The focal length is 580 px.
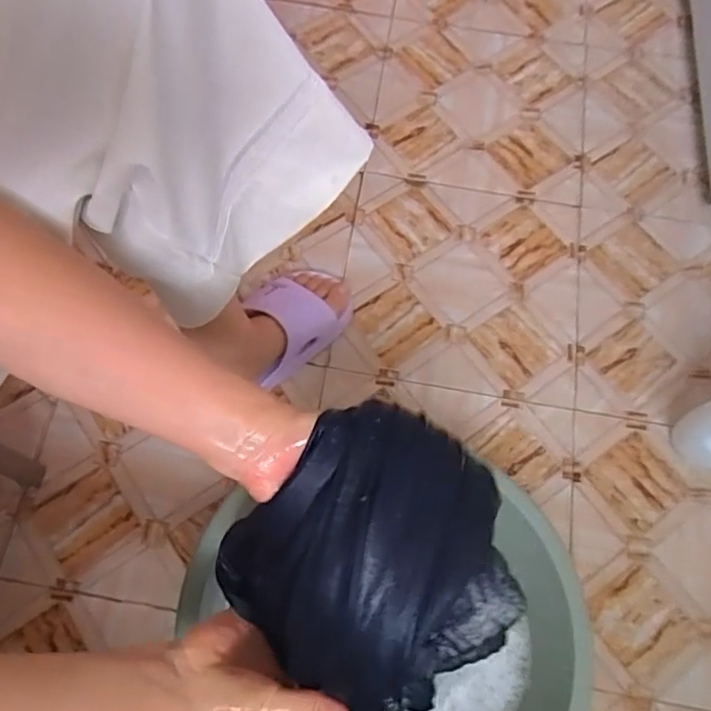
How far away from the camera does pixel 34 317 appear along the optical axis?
0.312 meters

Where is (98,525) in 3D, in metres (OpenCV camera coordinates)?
(-0.278, 0.184, 0.605)

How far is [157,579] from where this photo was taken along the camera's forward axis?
59.4cm

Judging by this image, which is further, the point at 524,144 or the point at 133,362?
the point at 524,144

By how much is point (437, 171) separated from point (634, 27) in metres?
0.406

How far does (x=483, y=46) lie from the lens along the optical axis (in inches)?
36.24

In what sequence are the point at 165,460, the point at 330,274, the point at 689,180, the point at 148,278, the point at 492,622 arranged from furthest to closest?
1. the point at 689,180
2. the point at 330,274
3. the point at 165,460
4. the point at 148,278
5. the point at 492,622

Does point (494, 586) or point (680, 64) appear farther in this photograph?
point (680, 64)

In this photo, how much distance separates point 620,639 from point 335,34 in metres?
0.887

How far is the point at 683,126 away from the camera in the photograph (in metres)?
0.878

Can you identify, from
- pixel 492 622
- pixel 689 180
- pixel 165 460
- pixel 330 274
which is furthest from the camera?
pixel 689 180

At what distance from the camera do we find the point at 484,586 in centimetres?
33.7

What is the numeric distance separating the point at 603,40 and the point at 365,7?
0.364 m

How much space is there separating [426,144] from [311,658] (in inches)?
27.77

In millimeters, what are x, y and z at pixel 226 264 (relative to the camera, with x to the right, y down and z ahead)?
(-107, -74, 482)

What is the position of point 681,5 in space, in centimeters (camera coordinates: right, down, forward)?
(50.2, -53.8, 97.1)

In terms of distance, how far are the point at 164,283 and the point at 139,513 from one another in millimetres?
297

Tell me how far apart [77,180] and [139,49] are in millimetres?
82

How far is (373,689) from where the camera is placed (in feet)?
1.081

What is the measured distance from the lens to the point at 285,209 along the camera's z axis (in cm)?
48.8

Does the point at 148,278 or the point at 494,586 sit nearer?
the point at 494,586

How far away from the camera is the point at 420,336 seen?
0.728 metres

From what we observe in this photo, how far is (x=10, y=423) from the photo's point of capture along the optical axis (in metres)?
0.640
